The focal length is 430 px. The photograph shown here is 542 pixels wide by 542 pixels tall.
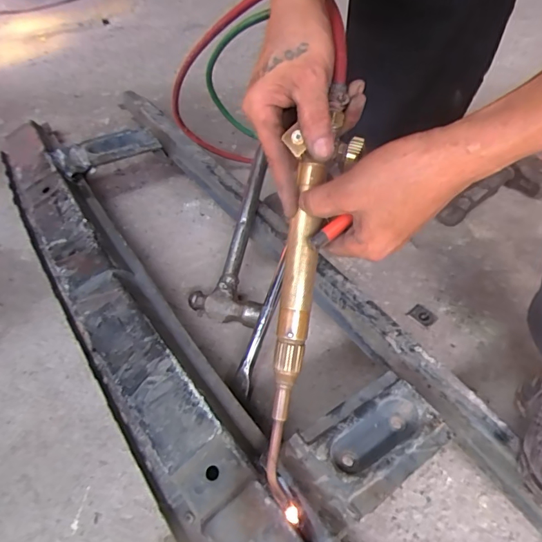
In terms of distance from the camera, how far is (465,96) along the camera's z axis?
57.9 cm

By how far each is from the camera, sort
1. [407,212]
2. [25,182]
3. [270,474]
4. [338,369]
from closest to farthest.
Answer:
[407,212] → [270,474] → [338,369] → [25,182]

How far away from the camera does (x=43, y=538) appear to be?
0.473m

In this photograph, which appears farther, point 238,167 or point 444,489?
point 238,167

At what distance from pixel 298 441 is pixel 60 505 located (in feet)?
0.973

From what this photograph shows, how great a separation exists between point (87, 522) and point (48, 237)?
0.394 m

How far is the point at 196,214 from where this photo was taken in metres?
0.836

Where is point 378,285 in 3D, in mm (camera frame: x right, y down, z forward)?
(178, 23, 707)

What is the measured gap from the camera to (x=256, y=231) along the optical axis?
692 millimetres

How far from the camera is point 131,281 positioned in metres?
0.595

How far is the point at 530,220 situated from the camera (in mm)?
791

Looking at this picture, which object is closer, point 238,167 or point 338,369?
point 338,369

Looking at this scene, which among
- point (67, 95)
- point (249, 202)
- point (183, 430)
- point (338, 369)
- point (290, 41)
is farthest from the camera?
point (67, 95)

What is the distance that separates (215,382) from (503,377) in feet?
1.294

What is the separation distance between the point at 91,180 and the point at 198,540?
667 mm

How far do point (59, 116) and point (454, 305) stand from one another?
41.28 inches

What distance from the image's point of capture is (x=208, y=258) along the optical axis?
75.3cm

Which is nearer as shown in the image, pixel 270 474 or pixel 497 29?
pixel 270 474

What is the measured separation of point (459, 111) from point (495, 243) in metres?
0.279

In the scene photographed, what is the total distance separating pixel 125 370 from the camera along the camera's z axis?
1.587 ft

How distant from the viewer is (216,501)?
0.397 meters

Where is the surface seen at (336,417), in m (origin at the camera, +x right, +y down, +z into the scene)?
(0.068, 0.152, 0.446)

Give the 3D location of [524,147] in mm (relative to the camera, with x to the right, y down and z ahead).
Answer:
(145, -71, 245)
